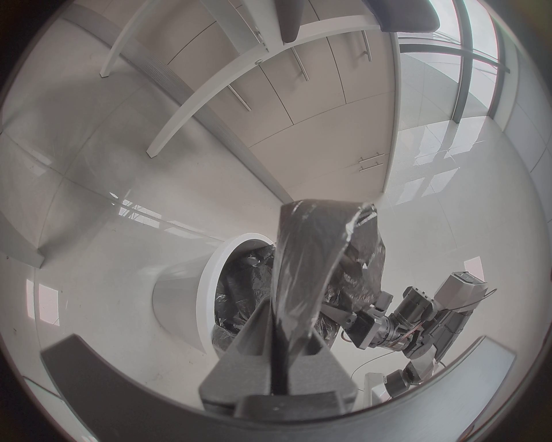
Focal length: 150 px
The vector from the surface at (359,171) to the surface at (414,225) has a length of 58.1 cm.
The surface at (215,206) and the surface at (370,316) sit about 53.6 cm from each other.
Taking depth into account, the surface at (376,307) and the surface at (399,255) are 91.6 cm apart.
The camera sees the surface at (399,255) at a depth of 82.4 cm.
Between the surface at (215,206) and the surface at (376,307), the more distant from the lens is the surface at (215,206).
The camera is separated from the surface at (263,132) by 55.8 cm.
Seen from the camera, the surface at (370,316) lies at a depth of 17.4 cm.
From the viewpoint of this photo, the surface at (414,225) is 82.4 cm away.
